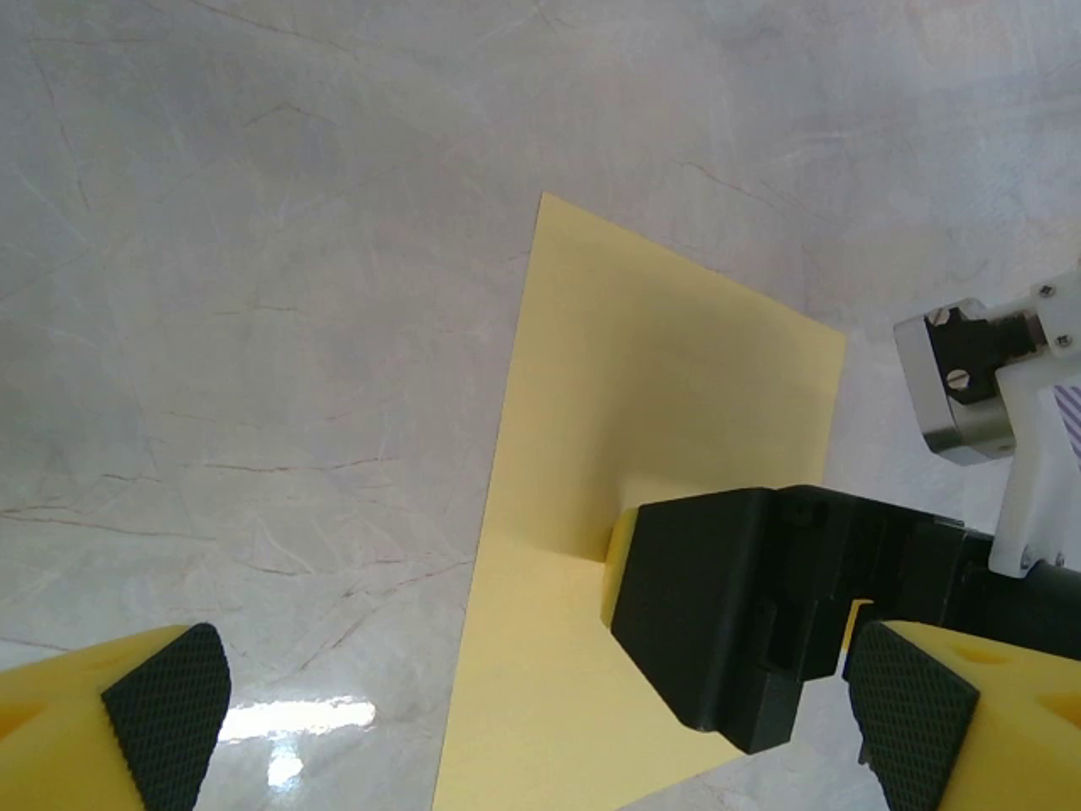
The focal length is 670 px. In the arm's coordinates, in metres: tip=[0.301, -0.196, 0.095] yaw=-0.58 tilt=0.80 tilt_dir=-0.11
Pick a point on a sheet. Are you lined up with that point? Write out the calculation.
Sheet: pixel (657, 421)
Spot straight below the gripper: (301, 536)
Error right in the picture ~ 0.125 m
Error up in the picture ~ 0.014 m
Picture right, in the arm's axes = (cos(yaw), sin(yaw)) = (cos(-0.58), sin(-0.58)) = (0.836, -0.548)
Picture up, in the arm's axes = (-sin(yaw), cos(yaw)) = (0.548, 0.836)
Move = error right * picture right + error up * picture up = 0.125 * (0.836, -0.548) + 0.014 * (0.548, 0.836) = (0.112, -0.057) m
Target = tip + move = (0.301, -0.196) + (0.112, -0.057) = (0.413, -0.253) m
Distance to move = sqrt(0.112**2 + (-0.057)**2) = 0.126 m
Lined up (within 0.02 m)? 0.126 >= 0.02, so no
